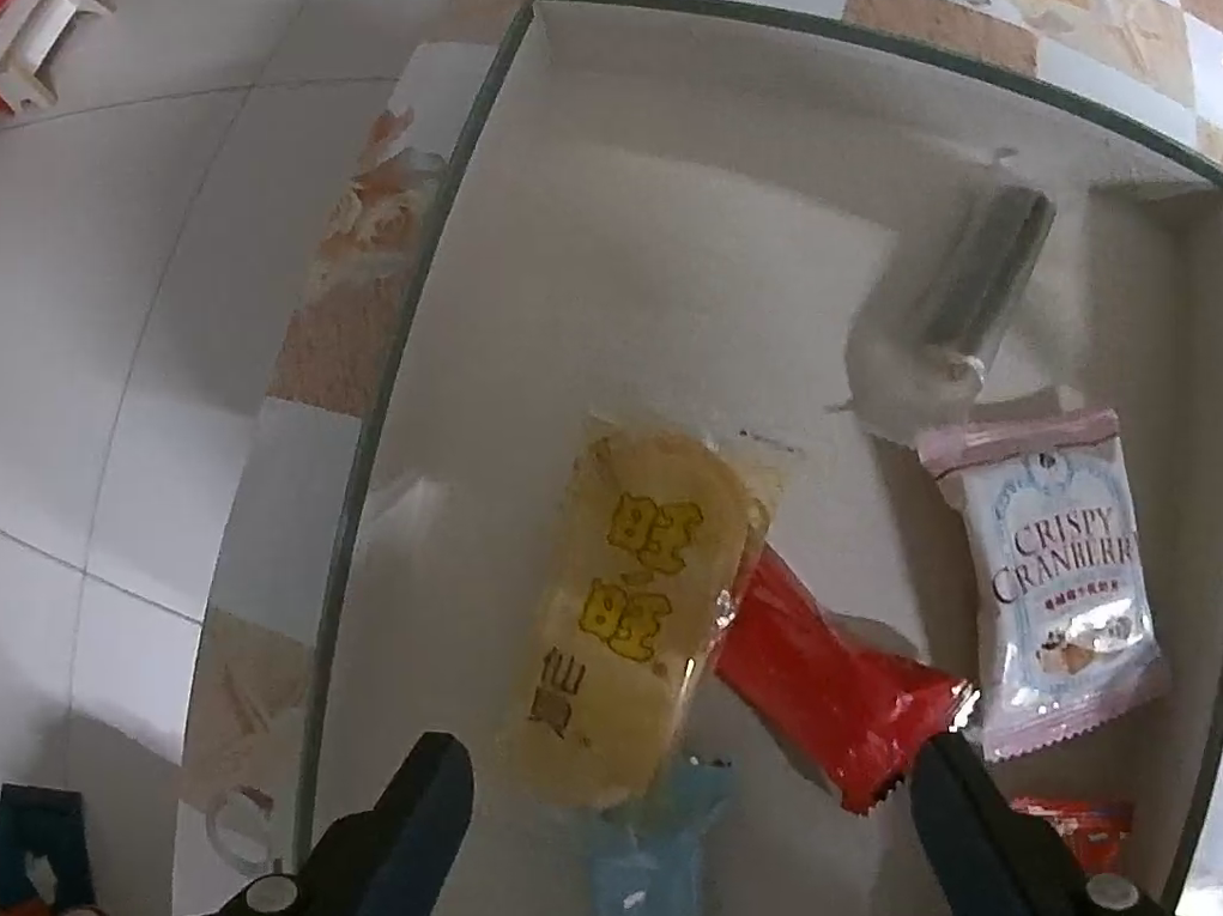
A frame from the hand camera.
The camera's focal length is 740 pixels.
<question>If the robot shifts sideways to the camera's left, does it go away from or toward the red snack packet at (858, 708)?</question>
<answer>away from</answer>
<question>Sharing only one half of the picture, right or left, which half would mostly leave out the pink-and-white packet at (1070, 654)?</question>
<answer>left</answer>
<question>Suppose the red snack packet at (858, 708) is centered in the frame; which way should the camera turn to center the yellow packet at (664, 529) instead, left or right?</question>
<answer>left</answer>
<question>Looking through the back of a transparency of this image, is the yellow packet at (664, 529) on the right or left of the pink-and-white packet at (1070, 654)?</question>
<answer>right</answer>
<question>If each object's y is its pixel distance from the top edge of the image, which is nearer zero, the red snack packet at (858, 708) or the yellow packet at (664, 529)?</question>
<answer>the yellow packet</answer>
